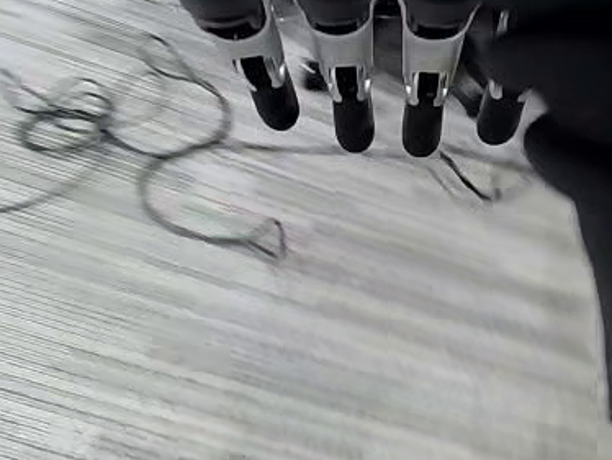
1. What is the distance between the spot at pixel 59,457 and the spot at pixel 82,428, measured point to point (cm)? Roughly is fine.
approximately 3 cm
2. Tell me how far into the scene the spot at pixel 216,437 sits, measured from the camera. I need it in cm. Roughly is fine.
approximately 56 cm
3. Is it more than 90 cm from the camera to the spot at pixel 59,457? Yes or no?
no
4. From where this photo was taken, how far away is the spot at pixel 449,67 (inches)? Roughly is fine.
approximately 6 in
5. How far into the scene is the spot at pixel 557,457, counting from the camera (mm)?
approximately 562 mm
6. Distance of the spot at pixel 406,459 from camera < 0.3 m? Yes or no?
no
